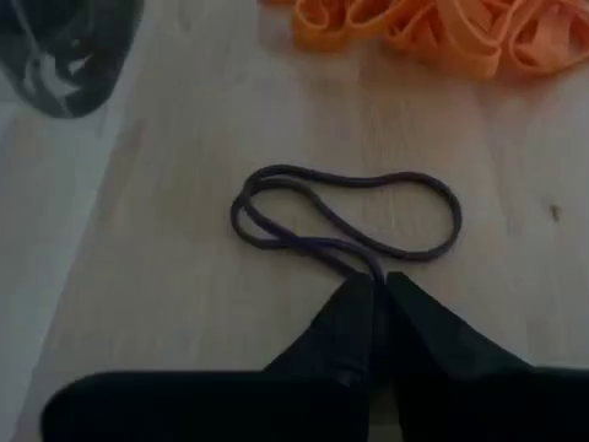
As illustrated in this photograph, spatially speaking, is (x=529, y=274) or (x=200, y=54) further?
(x=200, y=54)

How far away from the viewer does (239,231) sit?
114mm

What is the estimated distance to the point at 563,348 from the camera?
0.295 ft

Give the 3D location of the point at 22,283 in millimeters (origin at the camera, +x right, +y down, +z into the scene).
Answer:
(-73, 17, 114)

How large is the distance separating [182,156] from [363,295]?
7.6 cm

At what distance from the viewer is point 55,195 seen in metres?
0.126

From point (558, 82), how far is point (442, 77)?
39 mm

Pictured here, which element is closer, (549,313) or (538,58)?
(549,313)

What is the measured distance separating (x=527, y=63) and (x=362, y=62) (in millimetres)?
55

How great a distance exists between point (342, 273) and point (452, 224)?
3.4 cm

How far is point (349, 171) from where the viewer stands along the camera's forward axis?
0.121m

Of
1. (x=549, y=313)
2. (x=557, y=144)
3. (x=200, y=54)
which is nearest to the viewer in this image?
(x=549, y=313)

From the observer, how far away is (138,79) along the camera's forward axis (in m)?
0.145

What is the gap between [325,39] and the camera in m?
0.142

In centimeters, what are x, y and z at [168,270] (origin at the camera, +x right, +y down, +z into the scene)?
(-3.4, 1.4, 11.2)

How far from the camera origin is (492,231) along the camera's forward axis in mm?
107

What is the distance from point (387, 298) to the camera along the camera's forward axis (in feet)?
0.284

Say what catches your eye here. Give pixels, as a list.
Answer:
- single dark rubber band [342,221]
